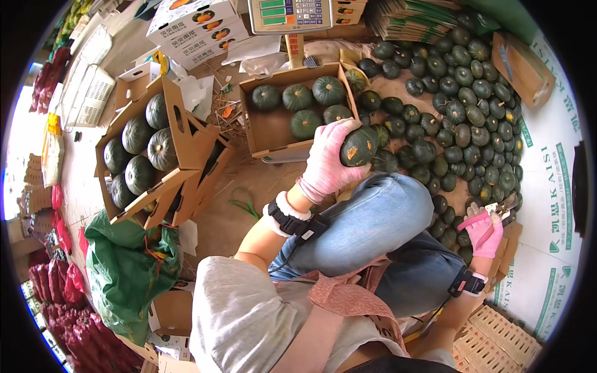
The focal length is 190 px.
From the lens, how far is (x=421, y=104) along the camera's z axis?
0.654 meters

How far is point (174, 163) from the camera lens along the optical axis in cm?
35.2

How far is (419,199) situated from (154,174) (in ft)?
1.872

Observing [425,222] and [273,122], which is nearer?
[425,222]

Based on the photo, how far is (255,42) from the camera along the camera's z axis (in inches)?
27.10

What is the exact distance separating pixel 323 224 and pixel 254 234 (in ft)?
0.427

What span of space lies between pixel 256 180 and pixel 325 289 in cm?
55.4

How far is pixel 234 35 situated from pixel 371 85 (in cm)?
62.8

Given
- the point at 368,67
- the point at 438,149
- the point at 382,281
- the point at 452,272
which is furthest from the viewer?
the point at 438,149

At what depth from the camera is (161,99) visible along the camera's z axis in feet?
1.065

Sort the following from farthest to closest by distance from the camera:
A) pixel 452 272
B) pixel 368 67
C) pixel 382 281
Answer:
pixel 368 67, pixel 382 281, pixel 452 272

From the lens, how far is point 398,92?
2.140ft

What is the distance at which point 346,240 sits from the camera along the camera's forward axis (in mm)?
326

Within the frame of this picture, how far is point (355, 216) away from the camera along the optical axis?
32.4 cm

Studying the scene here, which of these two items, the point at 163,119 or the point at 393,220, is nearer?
the point at 393,220

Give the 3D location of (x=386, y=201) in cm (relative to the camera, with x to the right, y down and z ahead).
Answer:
(15.5, 2.1, 29.3)

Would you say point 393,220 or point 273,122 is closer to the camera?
point 393,220

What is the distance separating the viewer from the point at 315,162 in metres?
0.311

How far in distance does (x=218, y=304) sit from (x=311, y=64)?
746 mm

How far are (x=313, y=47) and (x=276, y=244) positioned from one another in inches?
28.46

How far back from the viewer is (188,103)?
0.672 meters

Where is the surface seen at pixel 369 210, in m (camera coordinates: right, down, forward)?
(0.129, 0.037, 0.308)

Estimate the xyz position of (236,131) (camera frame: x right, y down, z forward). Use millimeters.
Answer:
(-236, -233, 722)
